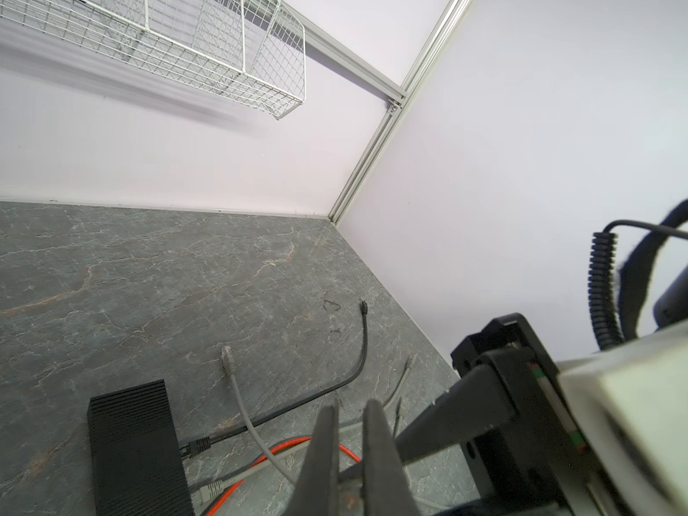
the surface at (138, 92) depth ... 462 mm
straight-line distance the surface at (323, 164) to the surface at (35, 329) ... 660 mm
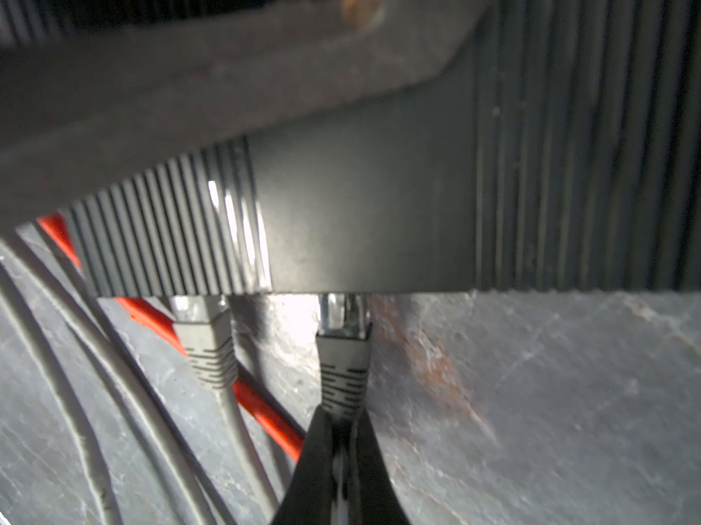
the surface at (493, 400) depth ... 88 mm
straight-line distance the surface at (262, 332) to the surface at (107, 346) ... 66 mm
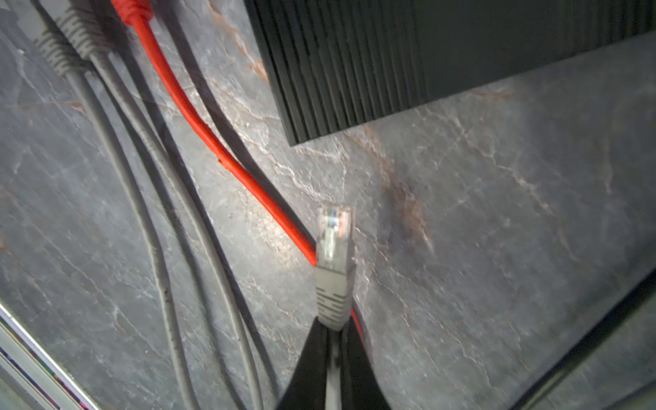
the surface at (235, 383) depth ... 168 mm
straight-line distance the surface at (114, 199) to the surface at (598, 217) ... 251 mm
